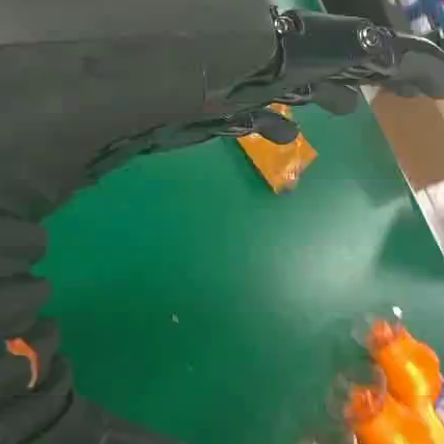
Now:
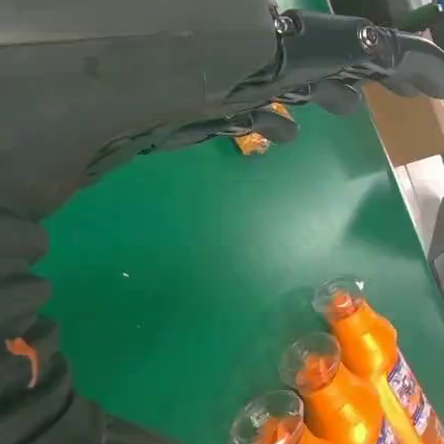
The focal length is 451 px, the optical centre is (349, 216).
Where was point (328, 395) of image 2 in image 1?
[378, 427]
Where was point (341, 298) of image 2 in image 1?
[380, 326]
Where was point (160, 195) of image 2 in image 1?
[199, 236]
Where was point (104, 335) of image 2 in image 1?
[158, 379]
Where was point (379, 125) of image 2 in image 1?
[396, 151]
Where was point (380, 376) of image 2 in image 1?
[426, 403]
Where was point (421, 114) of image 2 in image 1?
[438, 137]
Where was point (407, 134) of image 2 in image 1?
[425, 157]
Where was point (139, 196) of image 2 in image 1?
[180, 238]
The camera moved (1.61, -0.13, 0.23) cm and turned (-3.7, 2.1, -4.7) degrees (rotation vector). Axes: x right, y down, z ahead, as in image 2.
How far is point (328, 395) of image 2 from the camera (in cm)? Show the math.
In image 1: (378, 427)
Lens distortion: small
Without the rotation = (378, 427) rotated by (3.7, -2.1, 4.7) degrees = (345, 393)
Shift in x = 345 - 328 = 17 px
Pixels from centre = 345 - 349 = -4 px
Depth = (focal length * move right - pixels from centre * move ahead) / shift = (451 * 1.61 - (-4) * 0.23) / 17 = (726.11 - (-0.92)) / 17 = 727.03 / 17 = 42.8 cm
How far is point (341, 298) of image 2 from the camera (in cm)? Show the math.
In image 1: (380, 326)
Lens distortion: small
Without the rotation = (380, 326) rotated by (3.7, -2.1, 4.7) degrees = (355, 297)
Shift in x = 355 - 341 = 14 px
Pixels from centre = 355 - 349 = 6 px
Depth = (focal length * move right - pixels from centre * move ahead) / shift = (451 * 1.61 - 6 * 0.23) / 14 = (726.11 - 1.38) / 14 = 724.73 / 14 = 51.8 cm
